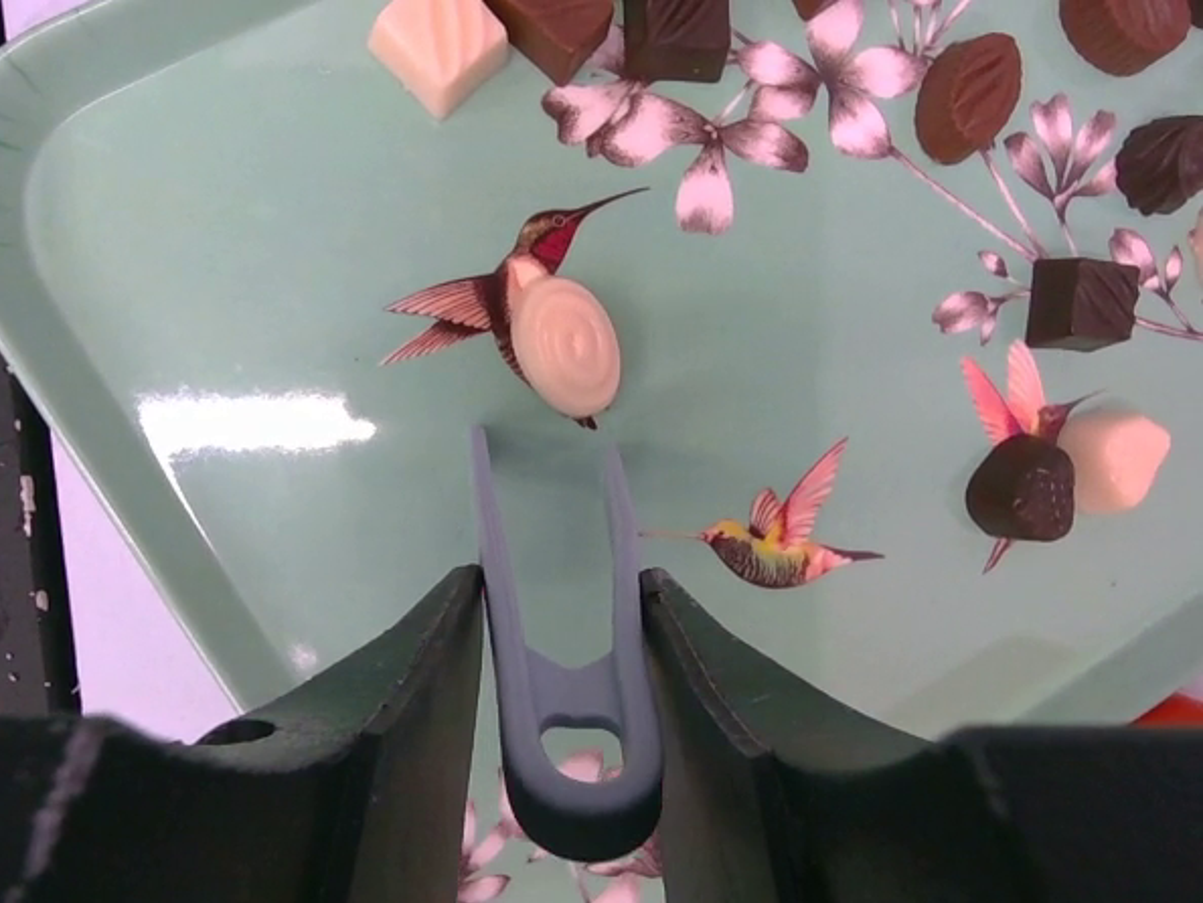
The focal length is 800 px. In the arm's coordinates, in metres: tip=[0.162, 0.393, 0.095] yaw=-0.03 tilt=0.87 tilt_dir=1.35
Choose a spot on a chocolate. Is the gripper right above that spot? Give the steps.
Chocolate: at (1159, 156)
Going straight down, the gripper lands at: (507, 541)
Gap right in the image ≈ 0.198 m
Gap up in the image ≈ 0.112 m
Image right, in the arm's axes = (cos(yaw), sin(yaw)) = (cos(-0.03), sin(-0.03)) = (1.000, -0.030)
Image up, in the arm's axes = (-sin(yaw), cos(yaw)) = (0.030, 1.000)
Move = gap right × image right + gap up × image up = 0.198 × (1.000, -0.030) + 0.112 × (0.030, 1.000) = (0.201, 0.106) m
New position = tip + move = (0.162, 0.393) + (0.201, 0.106) = (0.363, 0.499) m
Length of the move = √(0.201² + 0.106²) = 0.227 m
Lined up (within 0.02 m)? 0.227 ≥ 0.02, so no
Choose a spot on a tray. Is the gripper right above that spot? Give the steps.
Tray: at (193, 193)
Going straight down, the gripper lands at: (507, 541)
Gap right in the image ≈ -0.078 m
Gap up in the image ≈ 0.090 m
Image right, in the arm's axes = (cos(yaw), sin(yaw)) = (cos(-0.03), sin(-0.03)) = (1.000, -0.030)
Image up, in the arm's axes = (-sin(yaw), cos(yaw)) = (0.030, 1.000)
Move = gap right × image right + gap up × image up = -0.078 × (1.000, -0.030) + 0.090 × (0.030, 1.000) = (-0.075, 0.092) m
New position = tip + move = (0.162, 0.393) + (-0.075, 0.092) = (0.087, 0.485) m
Length of the move = √((-0.075)² + 0.092²) = 0.119 m
Lined up (within 0.02 m)? 0.119 ≥ 0.02, so no
